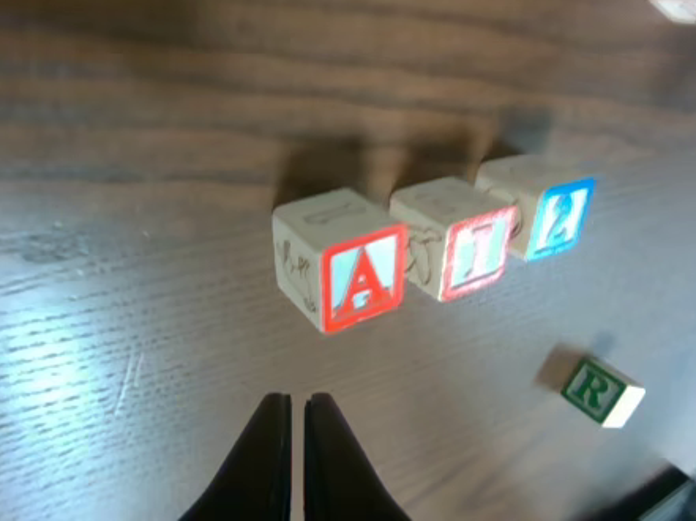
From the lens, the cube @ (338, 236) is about 14 cm away.
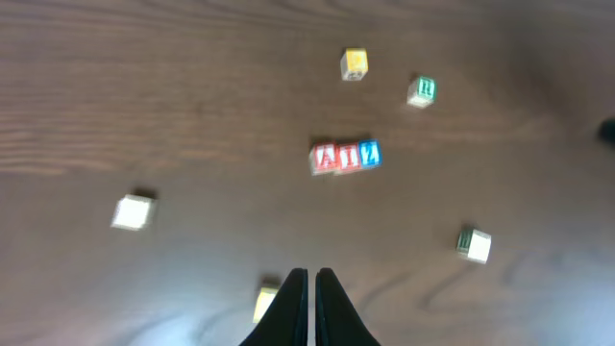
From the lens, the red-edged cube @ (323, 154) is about 41 cm away.
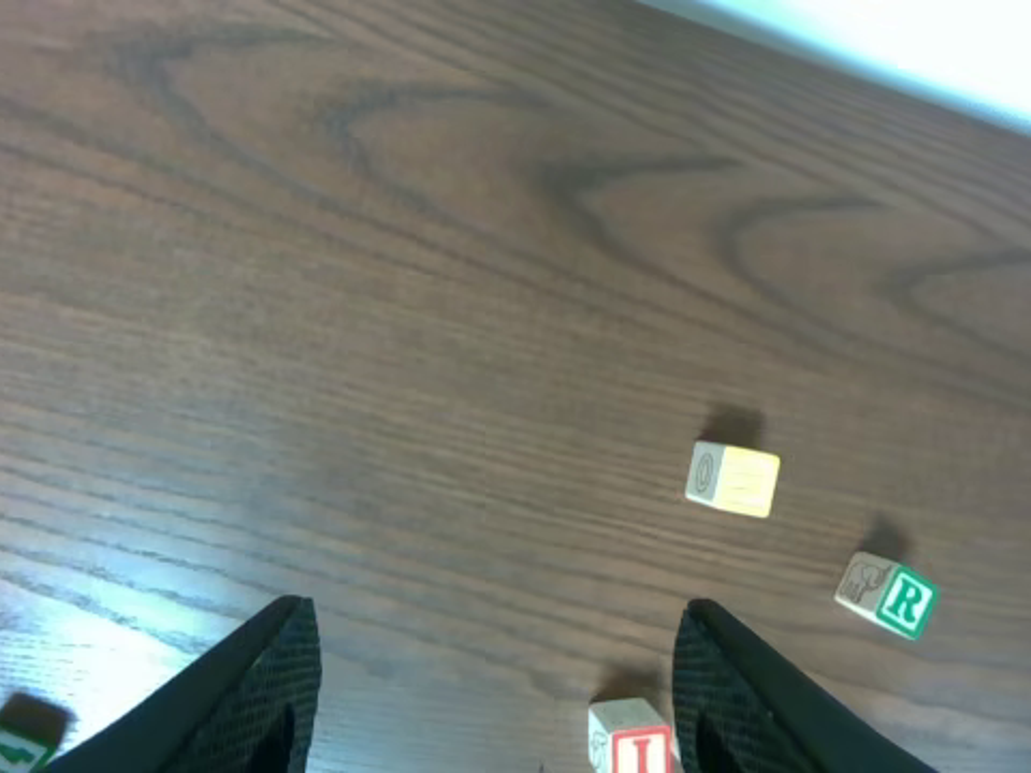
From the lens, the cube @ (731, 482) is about 33 cm away.
